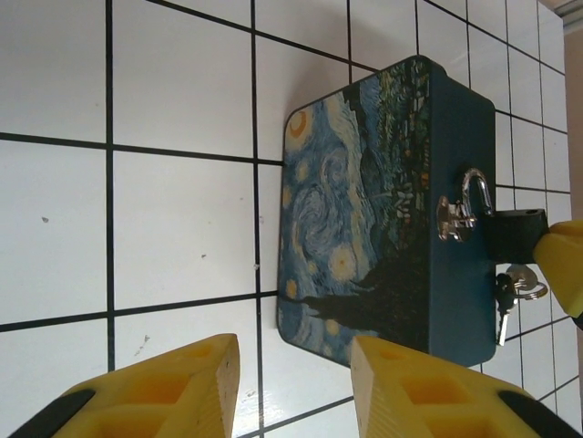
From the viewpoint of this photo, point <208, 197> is 0.248 m away.
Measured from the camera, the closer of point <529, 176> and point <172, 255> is point <172, 255>.
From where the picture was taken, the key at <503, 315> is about 0.215 m away.
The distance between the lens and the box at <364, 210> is 0.205 m.
